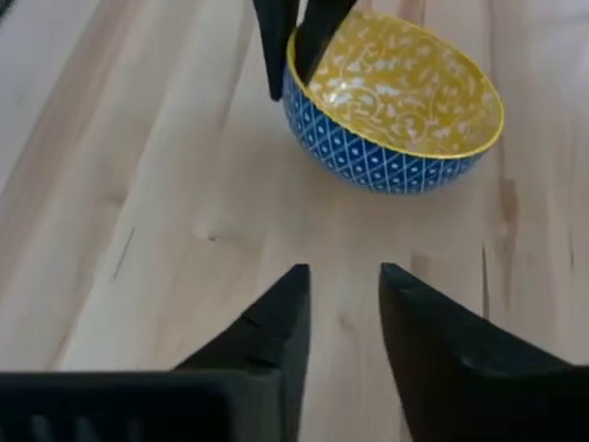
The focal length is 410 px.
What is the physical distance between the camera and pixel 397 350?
0.091 meters

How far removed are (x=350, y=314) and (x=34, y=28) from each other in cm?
30.6

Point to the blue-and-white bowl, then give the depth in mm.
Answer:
(393, 104), 258 mm

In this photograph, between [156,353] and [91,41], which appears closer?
[156,353]

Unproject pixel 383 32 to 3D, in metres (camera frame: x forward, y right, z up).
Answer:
(0.246, 0.054, 0.114)

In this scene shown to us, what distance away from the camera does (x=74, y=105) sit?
0.928 ft

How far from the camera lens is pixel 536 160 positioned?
10.71 inches

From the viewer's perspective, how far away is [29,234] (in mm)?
245

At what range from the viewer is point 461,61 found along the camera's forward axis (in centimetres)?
23.8

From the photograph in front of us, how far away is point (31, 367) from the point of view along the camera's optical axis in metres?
0.217

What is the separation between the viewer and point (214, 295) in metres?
0.233

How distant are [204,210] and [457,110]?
6.41 inches

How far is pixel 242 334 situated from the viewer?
0.222 feet

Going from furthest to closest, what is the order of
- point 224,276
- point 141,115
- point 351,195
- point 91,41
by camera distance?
point 91,41, point 141,115, point 351,195, point 224,276

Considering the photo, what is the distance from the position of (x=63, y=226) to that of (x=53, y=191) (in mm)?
25

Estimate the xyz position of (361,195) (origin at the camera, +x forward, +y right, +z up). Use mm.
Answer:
(259, 43, 16)

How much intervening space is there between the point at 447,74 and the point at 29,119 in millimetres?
269

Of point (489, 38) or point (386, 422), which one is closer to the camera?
point (386, 422)
